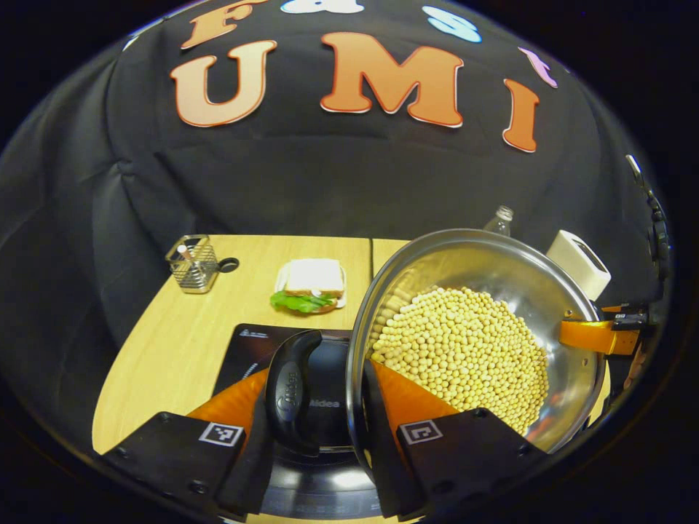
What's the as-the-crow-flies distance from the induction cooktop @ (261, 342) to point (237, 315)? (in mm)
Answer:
~110 mm
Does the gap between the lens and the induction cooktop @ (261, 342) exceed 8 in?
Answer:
Yes
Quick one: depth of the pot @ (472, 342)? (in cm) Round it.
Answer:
~18 cm
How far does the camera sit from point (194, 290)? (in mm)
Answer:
~360 mm
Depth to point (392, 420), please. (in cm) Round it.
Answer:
~7 cm
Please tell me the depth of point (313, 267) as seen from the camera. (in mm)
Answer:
~434 mm
